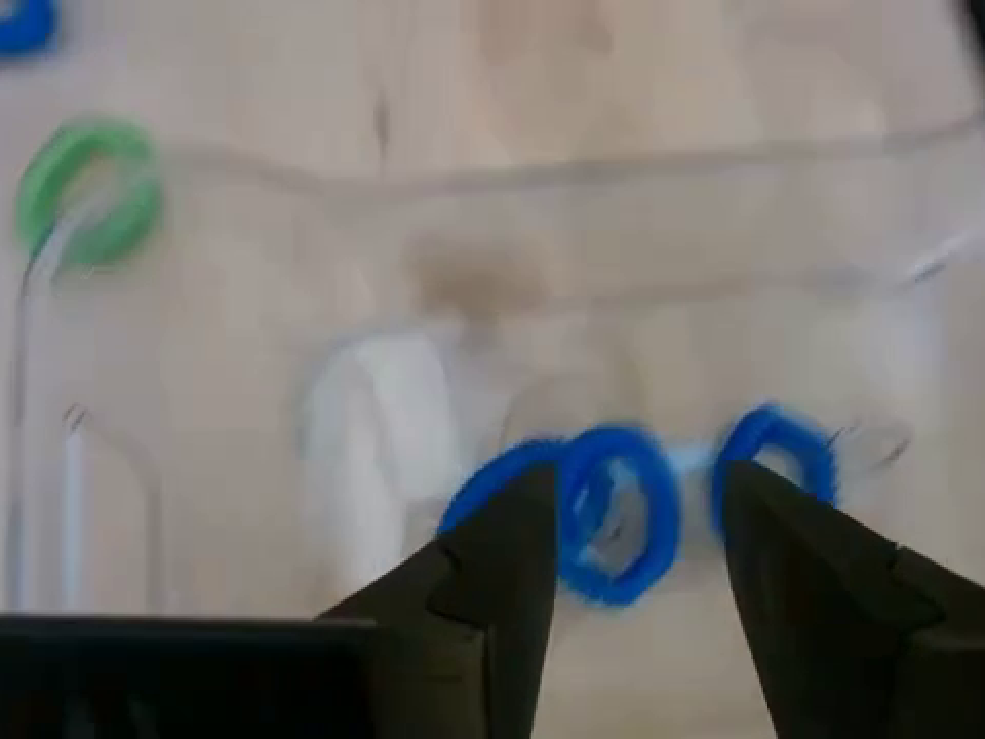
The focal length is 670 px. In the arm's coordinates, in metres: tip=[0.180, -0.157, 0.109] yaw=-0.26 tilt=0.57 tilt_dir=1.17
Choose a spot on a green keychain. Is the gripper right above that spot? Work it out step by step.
Green keychain: pixel (87, 140)
Spot straight below the gripper: (559, 507)
Offset right in the image ≈ -0.172 m
Offset up in the image ≈ 0.129 m
Image right, in the arm's axes = (cos(yaw), sin(yaw)) = (cos(-0.26), sin(-0.26)) = (0.966, -0.257)
Image up, in the arm's axes = (-sin(yaw), cos(yaw)) = (0.257, 0.966)
Move = offset right · image right + offset up · image up = -0.172 · (0.966, -0.257) + 0.129 · (0.257, 0.966) = (-0.133, 0.169) m
Target = tip + move = (0.180, -0.157) + (-0.133, 0.169) = (0.047, 0.012) m
Length of the move = √((-0.133)² + 0.169²) = 0.215 m
Lined up (within 0.02 m)? 0.215 ≥ 0.02, so no
